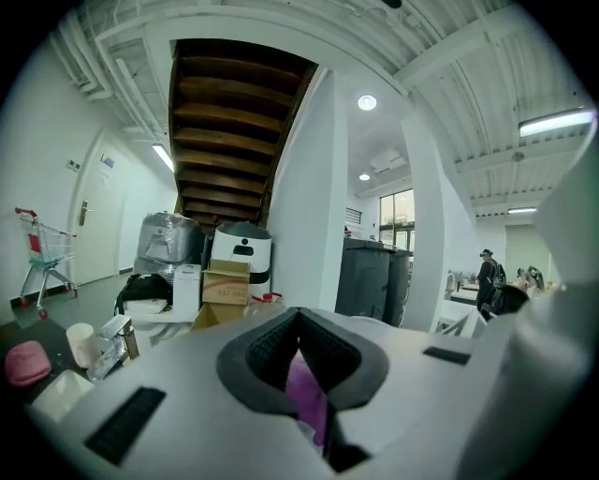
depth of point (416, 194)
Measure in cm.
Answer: It's roughly 94.9 cm from the lens.
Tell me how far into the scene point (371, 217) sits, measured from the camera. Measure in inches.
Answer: Approximately 264.3 in.
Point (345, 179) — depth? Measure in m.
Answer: It's roughly 0.657 m from the lens.
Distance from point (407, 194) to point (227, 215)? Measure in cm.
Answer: I'd say 720.9 cm.
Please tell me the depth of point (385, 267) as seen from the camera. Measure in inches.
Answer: Roughly 37.3 in from the viewpoint.
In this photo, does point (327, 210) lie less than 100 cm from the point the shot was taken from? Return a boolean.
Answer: True
